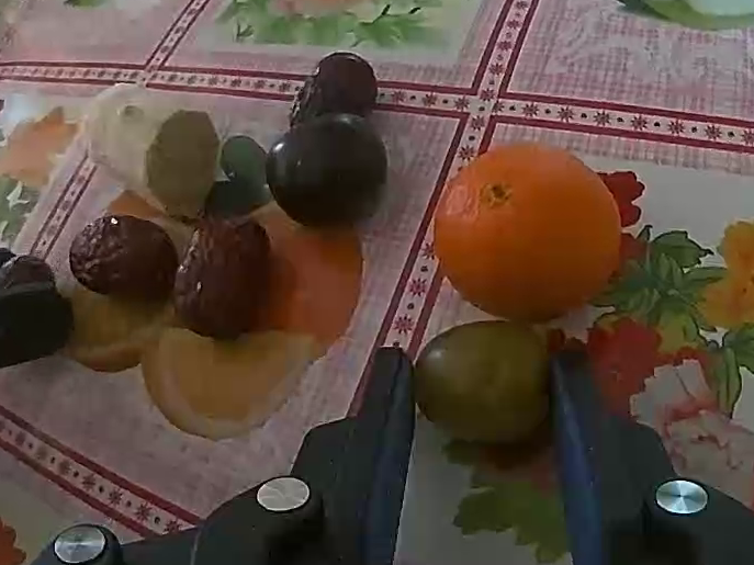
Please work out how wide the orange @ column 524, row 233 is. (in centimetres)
Probably around 3.5 centimetres.
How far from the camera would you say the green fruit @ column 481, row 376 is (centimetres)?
Roughly 11.4 centimetres.
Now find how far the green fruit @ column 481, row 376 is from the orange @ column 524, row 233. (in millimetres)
I get 27 millimetres.
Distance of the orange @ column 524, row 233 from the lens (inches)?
I'd estimate 4.7 inches.
